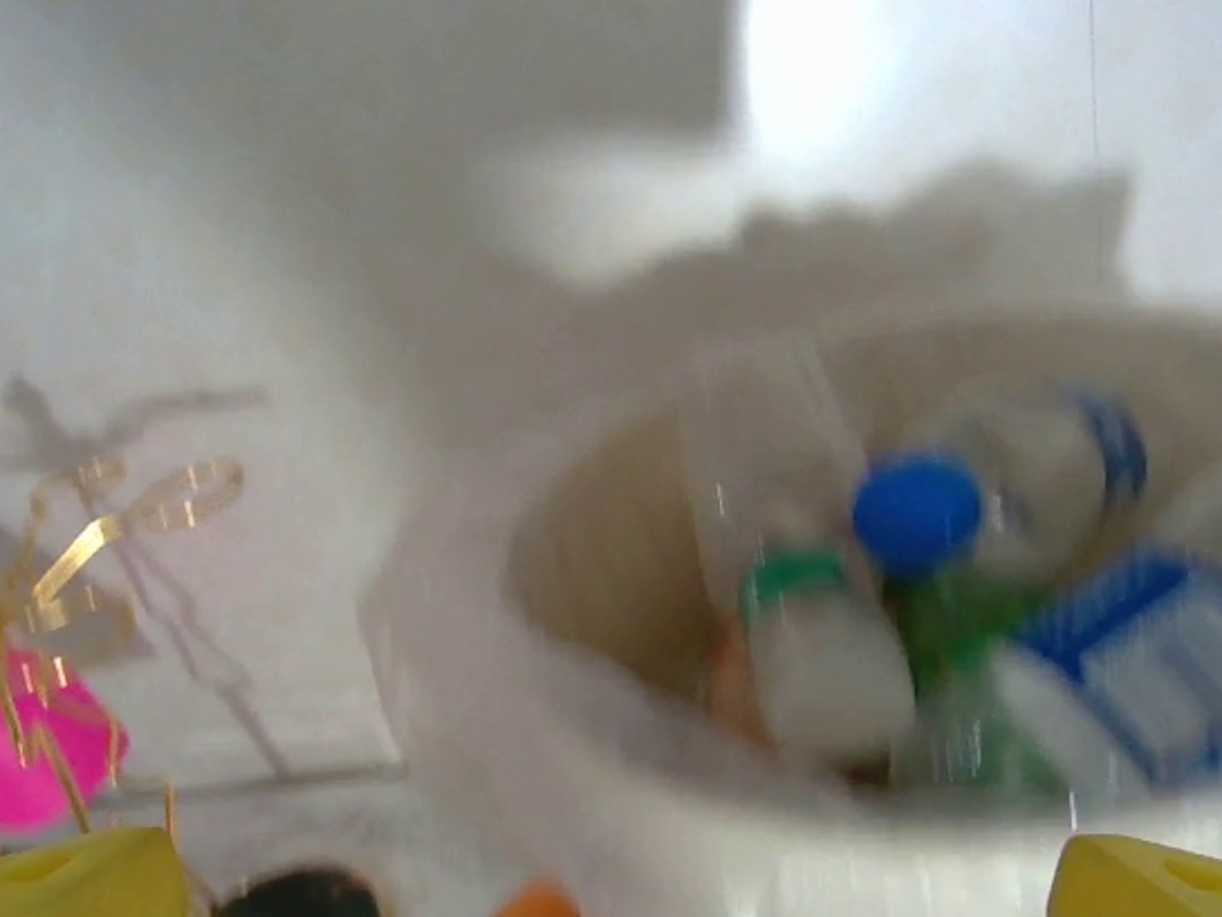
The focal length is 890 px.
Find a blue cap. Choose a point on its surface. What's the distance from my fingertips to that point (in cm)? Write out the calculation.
Where the fingertips would meet: pixel (617, 879), depth ≈ 9.3 cm
Blue cap: pixel (913, 510), depth ≈ 23.1 cm
Ahead = object depth - fingertip depth = 23.1 - 9.3 = 13.8 cm
Right of the fingertips ≈ 7.9 cm
Down from the fingertips ≈ -4.4 cm
Distance = √(ahead² + right² + down²) = √(13.8² + 7.9² + (-4.4)²) = 16.5 cm
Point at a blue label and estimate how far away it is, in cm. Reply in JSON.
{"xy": [1164, 667], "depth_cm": 18.4}
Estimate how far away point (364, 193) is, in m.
0.428
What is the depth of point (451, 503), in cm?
27.5
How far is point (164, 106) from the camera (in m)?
0.413
